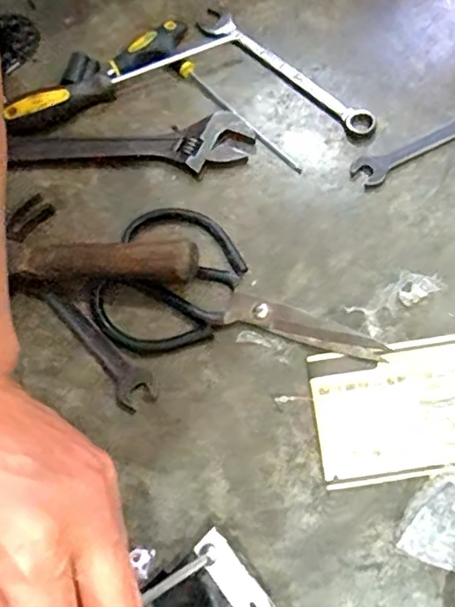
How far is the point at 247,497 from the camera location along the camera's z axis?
0.423 m

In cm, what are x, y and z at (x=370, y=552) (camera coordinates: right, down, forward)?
(9.4, 16.0, 39.8)

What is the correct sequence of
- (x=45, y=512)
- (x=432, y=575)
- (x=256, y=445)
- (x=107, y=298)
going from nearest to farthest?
(x=45, y=512), (x=432, y=575), (x=256, y=445), (x=107, y=298)

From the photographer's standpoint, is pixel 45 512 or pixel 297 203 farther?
pixel 297 203

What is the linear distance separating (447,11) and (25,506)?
0.550 m

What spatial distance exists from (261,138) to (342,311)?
0.565ft

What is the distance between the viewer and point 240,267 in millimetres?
477

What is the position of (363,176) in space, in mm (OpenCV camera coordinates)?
(114, -106, 487)

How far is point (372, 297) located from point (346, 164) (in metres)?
0.120

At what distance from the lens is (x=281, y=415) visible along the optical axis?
438mm

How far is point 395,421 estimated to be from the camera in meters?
0.421

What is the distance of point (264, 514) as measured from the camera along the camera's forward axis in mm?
417

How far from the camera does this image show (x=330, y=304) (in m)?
0.457

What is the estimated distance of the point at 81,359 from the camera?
0.473m

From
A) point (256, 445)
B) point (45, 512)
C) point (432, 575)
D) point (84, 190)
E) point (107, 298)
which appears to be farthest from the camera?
point (84, 190)

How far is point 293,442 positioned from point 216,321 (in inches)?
4.16

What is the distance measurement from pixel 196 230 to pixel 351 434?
7.89 inches

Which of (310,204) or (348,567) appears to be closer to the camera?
(348,567)

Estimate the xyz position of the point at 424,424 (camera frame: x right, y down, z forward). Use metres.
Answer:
(0.138, 0.084, 0.417)

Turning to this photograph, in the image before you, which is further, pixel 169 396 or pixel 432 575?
pixel 169 396

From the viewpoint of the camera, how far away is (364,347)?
43.8 cm

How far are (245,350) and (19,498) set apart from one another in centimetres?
22.5

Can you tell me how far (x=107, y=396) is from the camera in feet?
1.502
